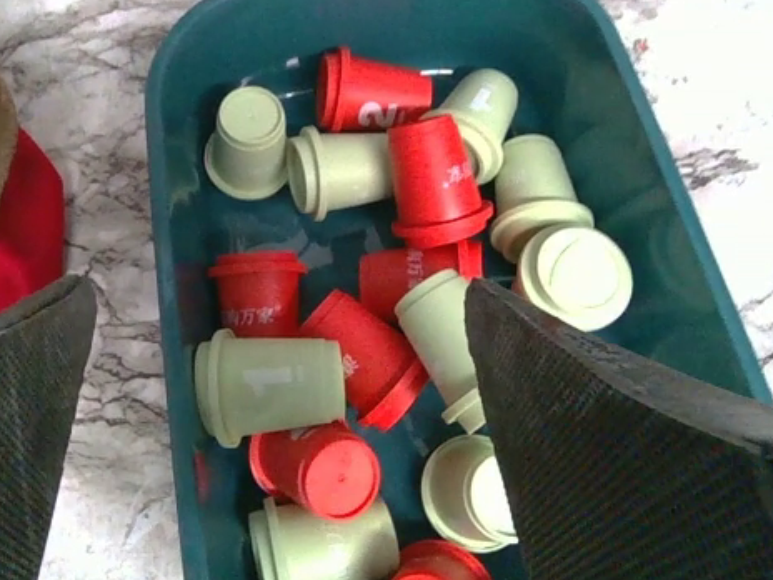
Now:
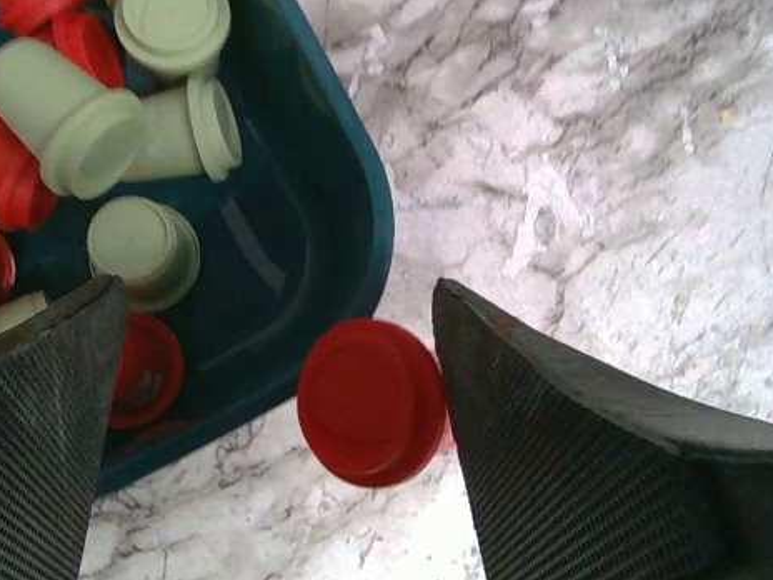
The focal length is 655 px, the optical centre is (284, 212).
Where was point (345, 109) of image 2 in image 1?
out of view
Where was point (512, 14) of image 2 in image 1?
out of view
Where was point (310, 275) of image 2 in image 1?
hidden
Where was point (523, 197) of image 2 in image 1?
out of view
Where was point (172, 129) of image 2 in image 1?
hidden
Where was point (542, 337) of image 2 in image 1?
on the gripper
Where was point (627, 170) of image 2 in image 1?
out of view
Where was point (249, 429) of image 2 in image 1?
out of view
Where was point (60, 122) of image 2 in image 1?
hidden
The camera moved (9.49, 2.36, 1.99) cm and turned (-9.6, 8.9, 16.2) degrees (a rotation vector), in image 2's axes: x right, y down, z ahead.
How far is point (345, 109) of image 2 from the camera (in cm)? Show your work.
In image 1: out of view, so can't triangulate
Estimated depth ≈ 17.3 cm
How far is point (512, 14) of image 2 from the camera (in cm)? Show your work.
In image 1: out of view, so can't triangulate
Estimated depth ≈ 25.2 cm
